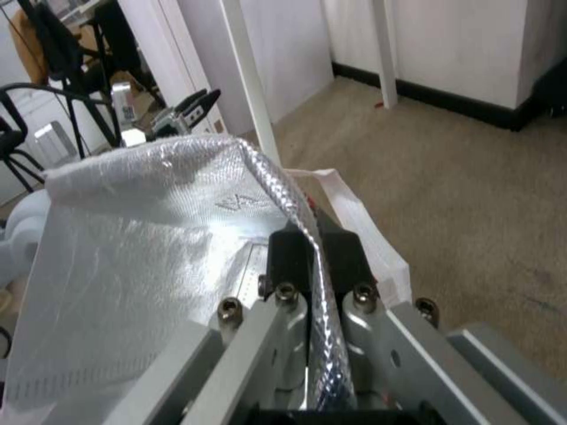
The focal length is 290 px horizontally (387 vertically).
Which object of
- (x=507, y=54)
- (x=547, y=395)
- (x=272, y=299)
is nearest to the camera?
(x=547, y=395)

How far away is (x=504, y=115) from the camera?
0.838 meters

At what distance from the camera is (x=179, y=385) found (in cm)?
6.8

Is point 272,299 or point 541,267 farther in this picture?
point 541,267

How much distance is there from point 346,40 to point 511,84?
0.739 m

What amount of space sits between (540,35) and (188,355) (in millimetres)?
1039

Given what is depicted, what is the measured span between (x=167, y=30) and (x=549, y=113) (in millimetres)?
1302

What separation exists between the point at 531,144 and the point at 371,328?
96.2 centimetres

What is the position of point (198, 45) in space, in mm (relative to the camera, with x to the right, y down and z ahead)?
(-372, -550, 1251)

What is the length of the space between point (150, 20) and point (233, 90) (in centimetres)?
40.1

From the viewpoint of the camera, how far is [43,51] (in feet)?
5.261

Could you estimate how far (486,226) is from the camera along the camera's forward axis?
680 millimetres

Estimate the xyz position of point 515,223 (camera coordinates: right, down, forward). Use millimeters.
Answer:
(537, 19, 657)

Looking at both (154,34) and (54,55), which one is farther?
(54,55)

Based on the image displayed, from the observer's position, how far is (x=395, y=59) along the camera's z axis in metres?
1.134

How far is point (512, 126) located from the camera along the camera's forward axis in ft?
2.718

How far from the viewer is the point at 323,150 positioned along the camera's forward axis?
1156 millimetres

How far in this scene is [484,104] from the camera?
87.9 centimetres

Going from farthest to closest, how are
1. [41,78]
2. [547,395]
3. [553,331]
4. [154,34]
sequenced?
[41,78] → [154,34] → [553,331] → [547,395]

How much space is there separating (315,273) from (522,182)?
857 mm

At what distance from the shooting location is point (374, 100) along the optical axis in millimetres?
1237

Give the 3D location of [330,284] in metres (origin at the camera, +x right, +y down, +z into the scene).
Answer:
(0.016, 0.019, 0.100)

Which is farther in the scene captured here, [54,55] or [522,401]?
[54,55]
